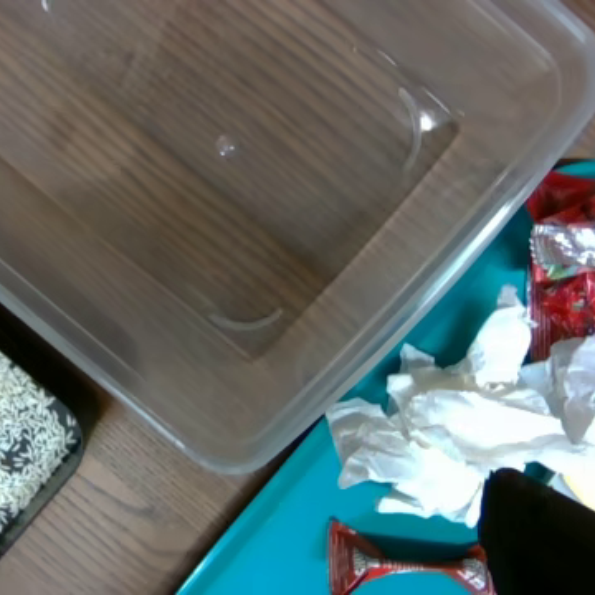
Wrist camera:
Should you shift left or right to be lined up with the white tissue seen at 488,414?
Right, judging by the image.
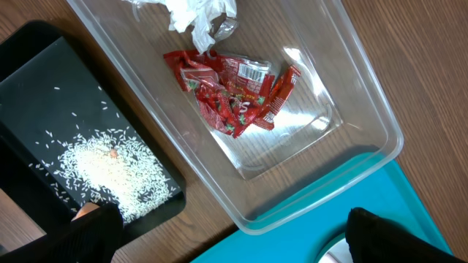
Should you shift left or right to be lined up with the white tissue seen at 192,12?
Left, judging by the image.
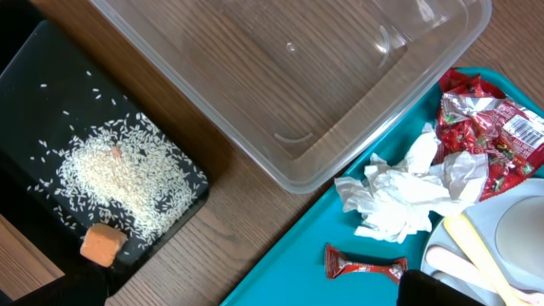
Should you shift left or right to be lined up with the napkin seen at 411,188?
Right, judging by the image.
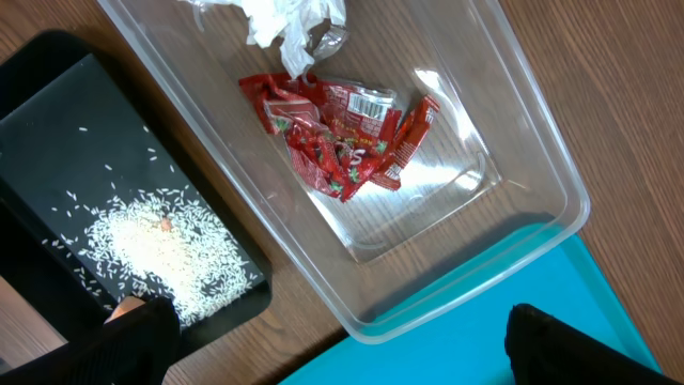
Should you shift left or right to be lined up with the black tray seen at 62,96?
Left, judging by the image.
